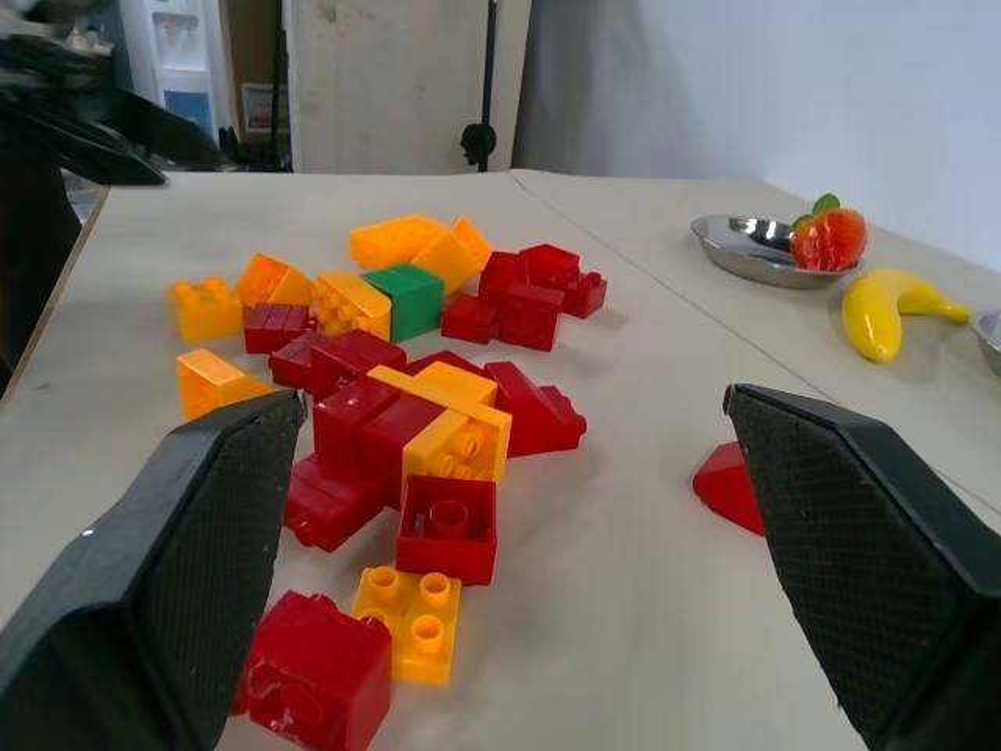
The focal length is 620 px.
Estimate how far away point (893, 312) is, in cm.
41.2
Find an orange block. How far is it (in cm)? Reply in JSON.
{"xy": [269, 280], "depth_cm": 35.0}
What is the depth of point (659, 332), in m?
0.397
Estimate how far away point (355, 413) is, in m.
0.229
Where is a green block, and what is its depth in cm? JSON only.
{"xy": [415, 290], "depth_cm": 34.3}
